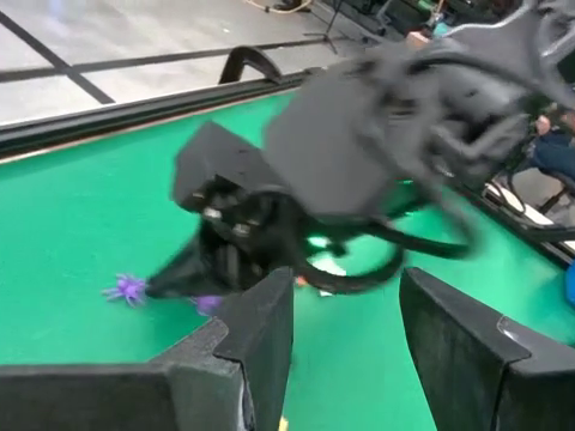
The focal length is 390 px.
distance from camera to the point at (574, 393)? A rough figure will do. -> 42 millimeters, roughly.
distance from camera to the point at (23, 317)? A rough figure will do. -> 257 millimeters, roughly.
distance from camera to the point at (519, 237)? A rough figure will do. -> 643 millimeters, roughly.
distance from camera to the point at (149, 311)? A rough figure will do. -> 294 millimeters, roughly.
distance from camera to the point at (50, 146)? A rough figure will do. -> 372 millimeters, roughly.
